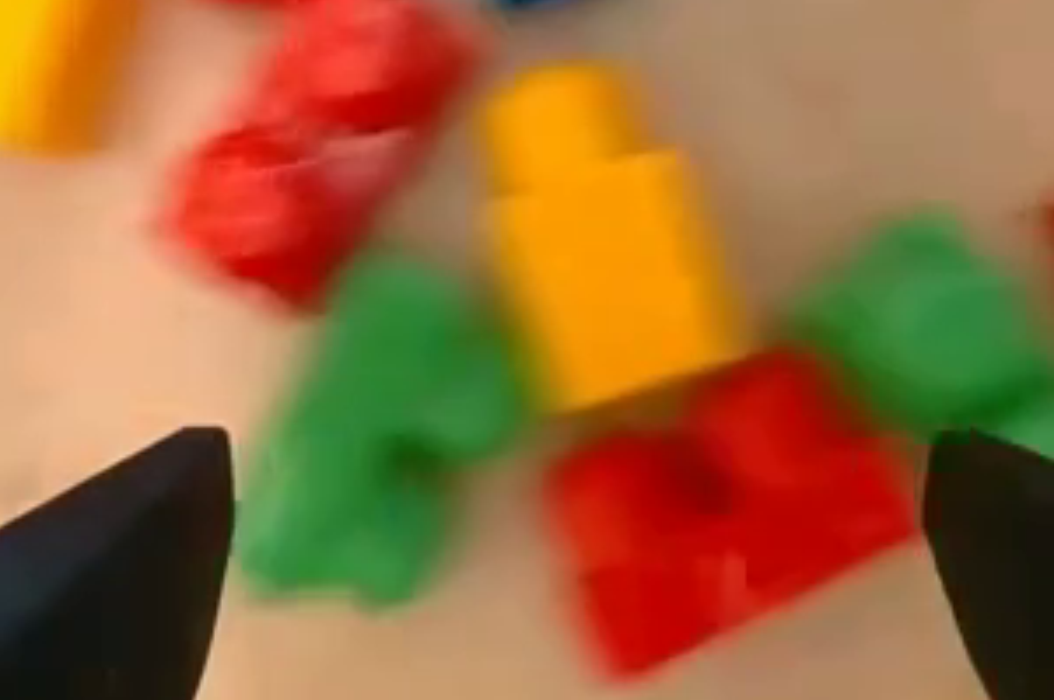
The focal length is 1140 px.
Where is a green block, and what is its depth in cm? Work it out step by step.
Location: (407, 407)
Edges: (318, 590), (464, 283)
Size in pixels = sqrt((464 - 318)**2 + (590 - 283)**2) = 340 px
Actual size ~ 5.9 cm
Depth = focal length * actual size / size in pixels = 1140 * 5.9 / 340 = 19.8 cm
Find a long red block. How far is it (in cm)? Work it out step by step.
Location: (719, 516)
Edges: (575, 579), (865, 431)
Size in pixels = sqrt((865 - 575)**2 + (579 - 431)**2) = 326 px
Actual size ~ 5.7 cm
Depth = focal length * actual size / size in pixels = 1140 * 5.7 / 326 = 19.9 cm
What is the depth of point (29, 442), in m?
0.228
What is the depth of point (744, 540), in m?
0.191
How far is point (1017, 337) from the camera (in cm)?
18.5
